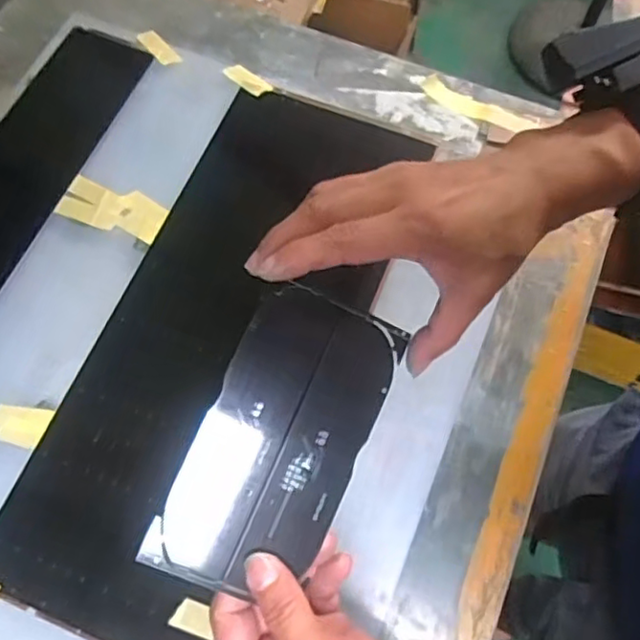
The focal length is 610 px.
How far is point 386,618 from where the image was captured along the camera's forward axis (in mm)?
470

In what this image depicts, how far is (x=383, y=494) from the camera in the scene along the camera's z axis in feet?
1.659

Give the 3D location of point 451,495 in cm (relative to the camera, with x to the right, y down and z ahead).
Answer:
(10.6, 14.1, 49.6)

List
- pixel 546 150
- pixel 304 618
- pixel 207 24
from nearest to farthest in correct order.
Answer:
1. pixel 304 618
2. pixel 546 150
3. pixel 207 24

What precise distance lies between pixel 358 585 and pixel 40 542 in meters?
0.249

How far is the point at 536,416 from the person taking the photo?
51.6cm

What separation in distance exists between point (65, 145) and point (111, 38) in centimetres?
13.6

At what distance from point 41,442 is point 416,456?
0.311 meters

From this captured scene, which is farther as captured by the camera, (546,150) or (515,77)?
(515,77)

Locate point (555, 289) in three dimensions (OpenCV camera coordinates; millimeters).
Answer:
(215, -28, 552)

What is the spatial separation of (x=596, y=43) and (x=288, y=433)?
0.270 meters

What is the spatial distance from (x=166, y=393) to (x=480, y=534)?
0.282m

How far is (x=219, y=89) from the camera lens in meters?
0.649

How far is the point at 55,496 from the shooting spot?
0.506 m

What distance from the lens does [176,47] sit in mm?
663

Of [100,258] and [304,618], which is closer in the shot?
[304,618]

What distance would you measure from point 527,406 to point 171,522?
322 mm

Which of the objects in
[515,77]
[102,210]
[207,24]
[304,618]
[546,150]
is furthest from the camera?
[515,77]

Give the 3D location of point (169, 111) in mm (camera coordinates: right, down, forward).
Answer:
(-156, -218, 642)

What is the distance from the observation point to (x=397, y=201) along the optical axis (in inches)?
12.06

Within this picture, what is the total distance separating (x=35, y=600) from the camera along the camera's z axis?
479mm

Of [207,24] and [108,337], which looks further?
[207,24]

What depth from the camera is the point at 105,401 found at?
529mm
